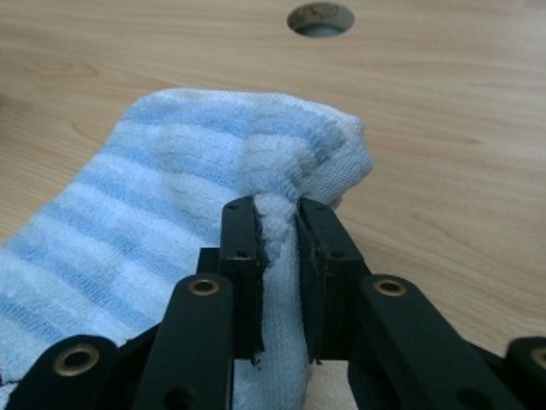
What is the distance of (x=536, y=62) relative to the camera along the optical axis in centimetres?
23.9

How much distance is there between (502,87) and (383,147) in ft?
0.287

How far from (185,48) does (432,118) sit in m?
0.174

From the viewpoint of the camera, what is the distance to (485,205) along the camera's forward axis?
0.181m

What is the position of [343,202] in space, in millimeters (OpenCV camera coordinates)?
(34, -1, 183)

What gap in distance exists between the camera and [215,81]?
241mm

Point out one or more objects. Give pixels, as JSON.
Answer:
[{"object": "towel", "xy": [161, 197]}]

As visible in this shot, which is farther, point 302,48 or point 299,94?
point 302,48

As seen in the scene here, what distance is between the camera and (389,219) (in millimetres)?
177

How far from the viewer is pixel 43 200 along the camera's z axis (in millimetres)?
190

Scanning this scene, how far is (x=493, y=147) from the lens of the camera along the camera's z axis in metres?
0.201

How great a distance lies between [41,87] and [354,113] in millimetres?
213

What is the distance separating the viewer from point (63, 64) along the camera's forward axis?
26.1cm

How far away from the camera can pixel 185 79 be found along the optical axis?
0.244 metres

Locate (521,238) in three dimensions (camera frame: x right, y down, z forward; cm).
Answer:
(10.8, 1.5, 17.0)

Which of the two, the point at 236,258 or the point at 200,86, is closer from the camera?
the point at 236,258

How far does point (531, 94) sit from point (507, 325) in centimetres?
14.3
